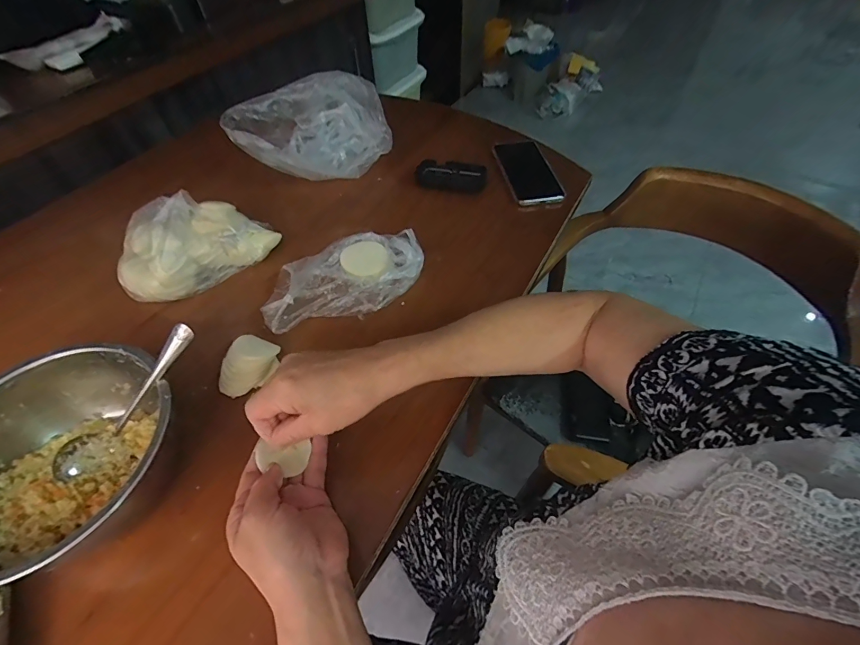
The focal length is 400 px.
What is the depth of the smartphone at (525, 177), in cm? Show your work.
Edge pixels: (513, 142), (544, 203)
Real size across the line of sight ≈ 11.1 cm
Apparent size = √((544 - 513)² + (203 - 142)²) = 68 px
Distance = focal length · real size / apparent size = 400 · 11.1 / 68 = 65.3 cm
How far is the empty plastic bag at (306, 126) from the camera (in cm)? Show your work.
Edge pixels: (219, 124), (388, 124)
Real size across the line of sight ≈ 25.9 cm
Apparent size = 388 - 219 = 169 px
Distance = focal length · real size / apparent size = 400 · 25.9 / 169 = 61.3 cm
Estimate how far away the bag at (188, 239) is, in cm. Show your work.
Edge pixels: (131, 298), (266, 225)
Real size across the line of sight ≈ 19.5 cm
Apparent size = √((266 - 131)² + (298 - 225)²) = 153 px
Distance = focal length · real size / apparent size = 400 · 19.5 / 153 = 51.0 cm
